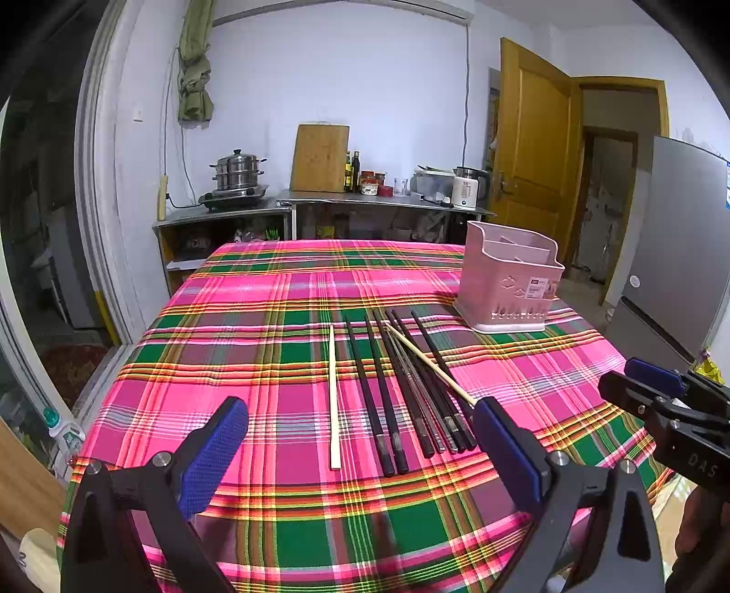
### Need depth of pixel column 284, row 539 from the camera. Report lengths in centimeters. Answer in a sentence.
Its depth is about 14.4 centimeters.

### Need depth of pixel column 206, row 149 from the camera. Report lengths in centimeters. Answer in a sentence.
Its depth is about 133.0 centimeters.

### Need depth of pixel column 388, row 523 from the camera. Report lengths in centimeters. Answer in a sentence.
Its depth is about 16.2 centimeters.

